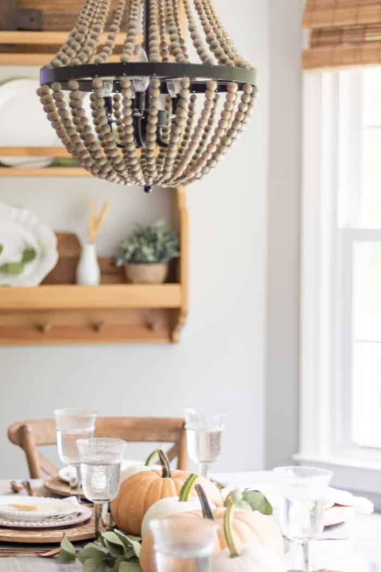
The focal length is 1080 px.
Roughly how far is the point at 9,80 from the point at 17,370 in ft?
3.07

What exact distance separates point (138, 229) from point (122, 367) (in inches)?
18.2

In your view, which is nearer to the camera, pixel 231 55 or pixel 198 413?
pixel 231 55

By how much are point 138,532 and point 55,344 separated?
1.48 meters

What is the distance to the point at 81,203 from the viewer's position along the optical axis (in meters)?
3.55

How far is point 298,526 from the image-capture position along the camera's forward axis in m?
1.75

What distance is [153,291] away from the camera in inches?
135

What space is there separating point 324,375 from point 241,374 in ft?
0.92

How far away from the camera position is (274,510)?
6.89 ft

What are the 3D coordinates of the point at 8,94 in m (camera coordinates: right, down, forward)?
(-0.58, -0.61, 3.46)

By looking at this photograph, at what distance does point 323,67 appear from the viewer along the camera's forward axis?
136 inches

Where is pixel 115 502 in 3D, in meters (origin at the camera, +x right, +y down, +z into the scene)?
(-0.15, 0.44, 2.16)

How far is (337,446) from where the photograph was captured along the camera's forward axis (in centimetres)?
355

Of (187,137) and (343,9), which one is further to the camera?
(343,9)

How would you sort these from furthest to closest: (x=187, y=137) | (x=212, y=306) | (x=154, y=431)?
(x=212, y=306) > (x=154, y=431) > (x=187, y=137)

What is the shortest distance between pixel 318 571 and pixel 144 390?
6.50 ft

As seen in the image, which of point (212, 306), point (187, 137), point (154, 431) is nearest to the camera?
point (187, 137)

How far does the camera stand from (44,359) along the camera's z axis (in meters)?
3.54

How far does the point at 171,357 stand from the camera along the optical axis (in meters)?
3.61

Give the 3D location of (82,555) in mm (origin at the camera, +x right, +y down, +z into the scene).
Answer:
(-201, 502, 1979)

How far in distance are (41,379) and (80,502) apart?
1.13 meters

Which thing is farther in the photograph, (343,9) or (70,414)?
(343,9)

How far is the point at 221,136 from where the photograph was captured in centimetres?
195
